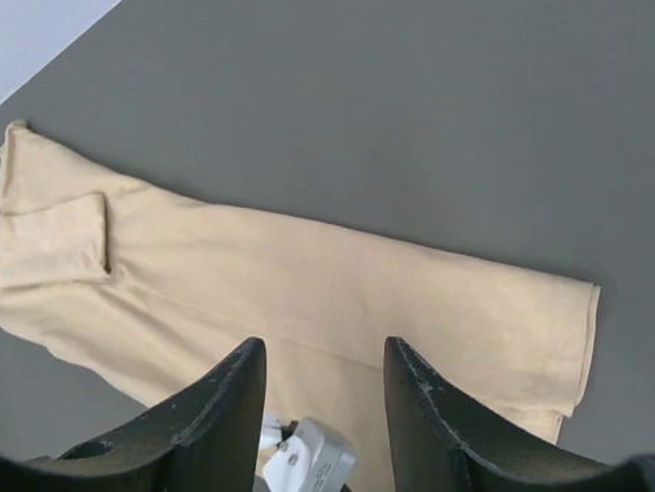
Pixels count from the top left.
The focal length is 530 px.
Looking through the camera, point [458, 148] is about 0.391 metres away.
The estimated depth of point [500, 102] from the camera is 0.382 metres.
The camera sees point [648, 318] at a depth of 0.324 metres.
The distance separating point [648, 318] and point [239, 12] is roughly 0.426 metres.
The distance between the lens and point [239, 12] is 0.499 metres.
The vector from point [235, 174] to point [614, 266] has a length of 0.315 metres.
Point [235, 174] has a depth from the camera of 0.479 metres.
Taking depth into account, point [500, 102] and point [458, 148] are 0.043 metres apart.
